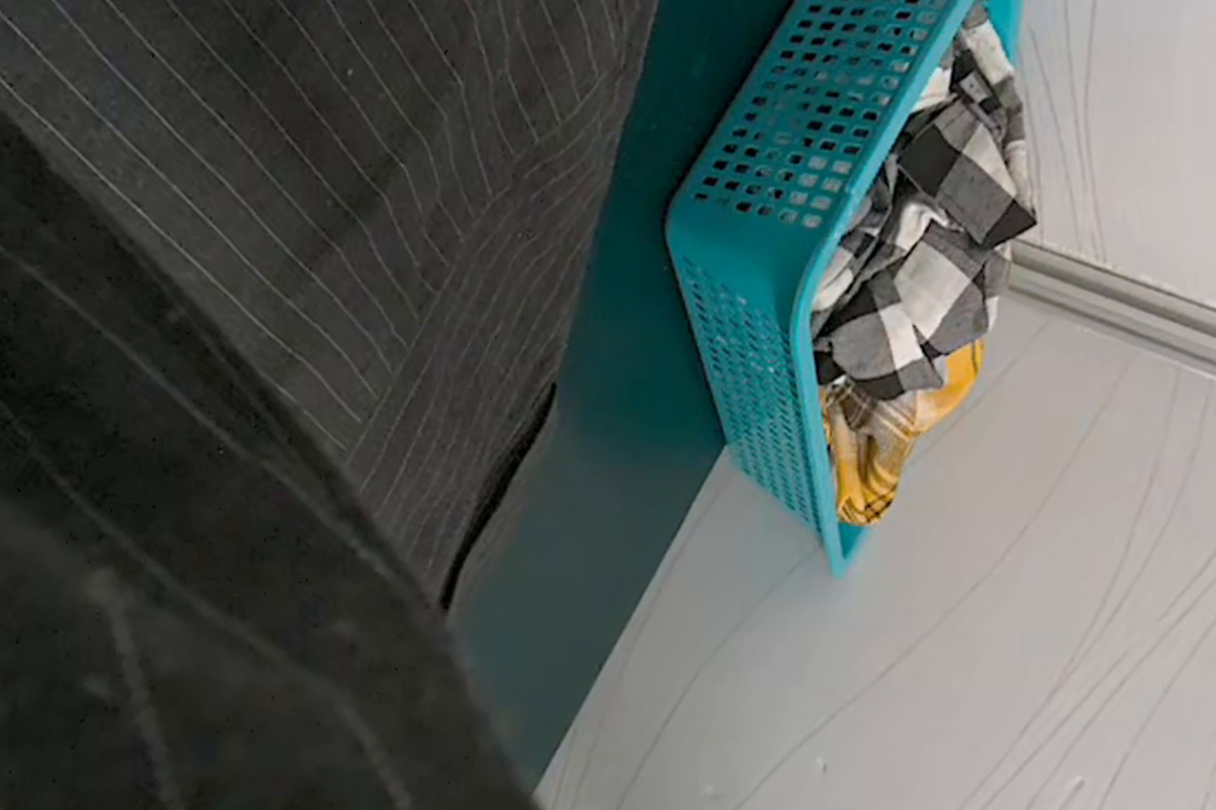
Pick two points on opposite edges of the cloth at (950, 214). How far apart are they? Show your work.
Physical size ~ 17.7 cm
Endpoints: (856, 387), (1019, 90)
Size in pixels = sqrt((1019 - 856)**2 + (387 - 90)**2) = 339 px
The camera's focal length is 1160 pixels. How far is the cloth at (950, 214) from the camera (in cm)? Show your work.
Depth = focal length * physical size / size in pixels = 1160 * 17.7 / 339 = 60.6 cm
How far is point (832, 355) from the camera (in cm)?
64.6
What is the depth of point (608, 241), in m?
0.548
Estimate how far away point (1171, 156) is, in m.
0.722
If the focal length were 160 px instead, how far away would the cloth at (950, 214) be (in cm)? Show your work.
Depth = focal length * physical size / size in pixels = 160 * 17.7 / 339 = 8.4 cm
